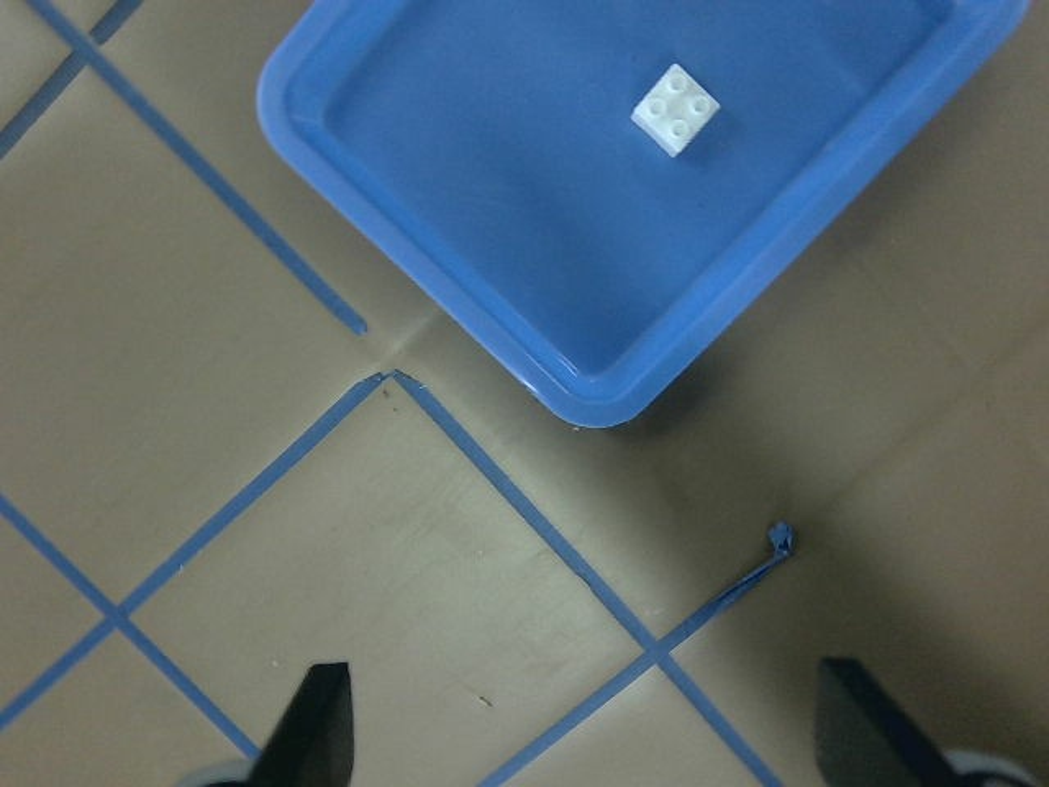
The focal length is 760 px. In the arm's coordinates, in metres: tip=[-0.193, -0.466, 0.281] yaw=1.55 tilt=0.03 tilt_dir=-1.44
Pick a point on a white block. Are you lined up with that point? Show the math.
White block: at (676, 107)
Where the gripper would land: (566, 436)
Gap right in the image ≈ 0.059 m
Gap up in the image ≈ 0.179 m
Image right, in the arm's axes = (cos(yaw), sin(yaw)) = (cos(1.55), sin(1.55)) = (0.021, 1.000)
Image up, in the arm's axes = (-sin(yaw), cos(yaw)) = (-1.000, 0.021)
Move = gap right × image right + gap up × image up = 0.059 × (0.021, 1.000) + 0.179 × (-1.000, 0.021) = (-0.178, 0.063) m
New position = tip + move = (-0.193, -0.466) + (-0.178, 0.063) = (-0.371, -0.403) m
Distance to move = √((-0.178)² + 0.063²) = 0.189 m
Lined up (within 0.02 m)? 0.189 ≥ 0.02, so no
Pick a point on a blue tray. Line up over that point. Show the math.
Blue tray: at (464, 130)
Where the gripper would land: (566, 436)
Gap right in the image ≈ -0.055 m
Gap up in the image ≈ 0.175 m
Image right, in the arm's axes = (cos(yaw), sin(yaw)) = (cos(1.55), sin(1.55)) = (0.021, 1.000)
Image up, in the arm's axes = (-sin(yaw), cos(yaw)) = (-1.000, 0.021)
Move = gap right × image right + gap up × image up = -0.055 × (0.021, 1.000) + 0.175 × (-1.000, 0.021) = (-0.176, -0.051) m
New position = tip + move = (-0.193, -0.466) + (-0.176, -0.051) = (-0.369, -0.517) m
Distance to move = √((-0.176)² + (-0.051)²) = 0.183 m
Lined up to begin with (within 0.02 m)? 0.183 ≥ 0.02, so no
